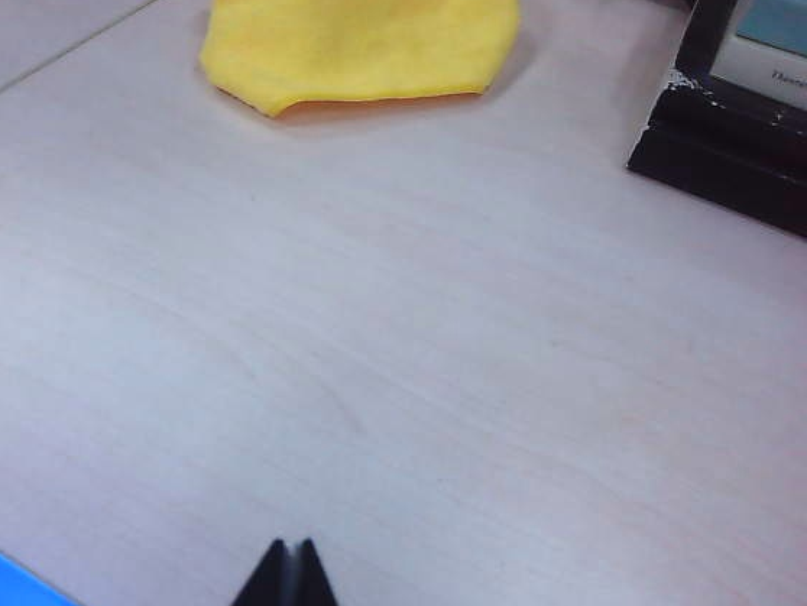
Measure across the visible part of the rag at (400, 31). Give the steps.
Actual span ≈ 19.5 cm
Edge pixels: (207, 31), (517, 31)
Apparent span = 517 - 207 = 310 px
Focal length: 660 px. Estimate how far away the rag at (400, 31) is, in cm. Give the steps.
Distance = focal length × actual span / apparent span = 660 × 19.5 / 310 = 41.5 cm
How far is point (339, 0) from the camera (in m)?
0.388
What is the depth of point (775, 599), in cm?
22.4
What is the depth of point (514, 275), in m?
0.311
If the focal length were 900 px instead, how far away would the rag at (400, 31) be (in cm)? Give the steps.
Distance = focal length × actual span / apparent span = 900 × 19.5 / 310 = 56.6 cm
